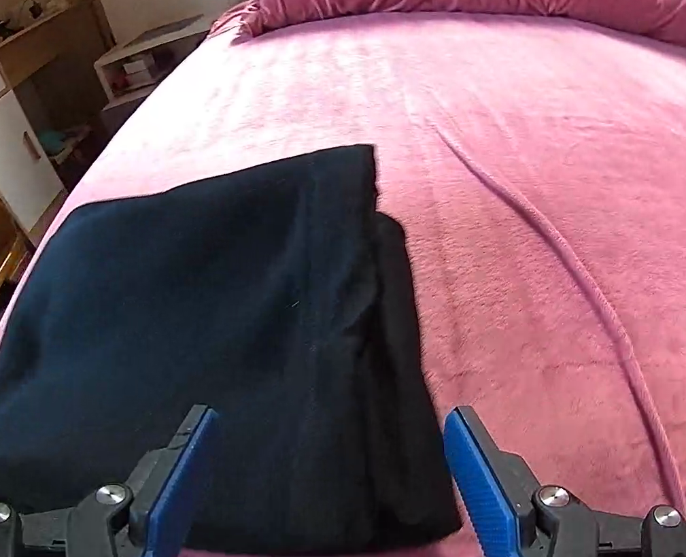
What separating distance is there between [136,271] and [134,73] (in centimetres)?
163.4

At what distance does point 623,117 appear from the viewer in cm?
41.6

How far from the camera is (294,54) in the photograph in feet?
2.183

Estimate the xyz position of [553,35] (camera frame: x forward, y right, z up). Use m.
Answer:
(0.661, 0.427, 0.496)

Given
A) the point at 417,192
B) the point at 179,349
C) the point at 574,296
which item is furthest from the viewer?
the point at 417,192

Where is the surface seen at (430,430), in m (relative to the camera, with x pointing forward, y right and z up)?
(0.156, 0.035, -0.060)

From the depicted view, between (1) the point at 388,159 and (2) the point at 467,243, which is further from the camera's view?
(1) the point at 388,159

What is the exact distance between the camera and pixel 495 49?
0.595 meters

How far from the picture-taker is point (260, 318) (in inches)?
8.02

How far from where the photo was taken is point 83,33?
4.778 ft

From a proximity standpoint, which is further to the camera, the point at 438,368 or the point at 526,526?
the point at 438,368

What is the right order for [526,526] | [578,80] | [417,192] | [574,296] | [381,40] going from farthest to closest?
[381,40]
[578,80]
[417,192]
[574,296]
[526,526]

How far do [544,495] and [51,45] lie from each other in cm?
218.8

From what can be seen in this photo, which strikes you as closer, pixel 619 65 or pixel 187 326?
pixel 187 326

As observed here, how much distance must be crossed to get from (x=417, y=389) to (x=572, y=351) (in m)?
0.121

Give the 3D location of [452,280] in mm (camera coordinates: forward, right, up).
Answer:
(273, 73, -1)

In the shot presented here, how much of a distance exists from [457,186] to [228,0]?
1.612 m

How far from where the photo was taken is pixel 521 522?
0.213 ft

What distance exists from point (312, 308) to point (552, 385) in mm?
143

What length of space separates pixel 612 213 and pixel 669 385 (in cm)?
16.2

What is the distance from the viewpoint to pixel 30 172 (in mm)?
1192

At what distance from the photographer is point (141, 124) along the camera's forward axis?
0.581m

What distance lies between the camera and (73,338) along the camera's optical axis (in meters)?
0.213
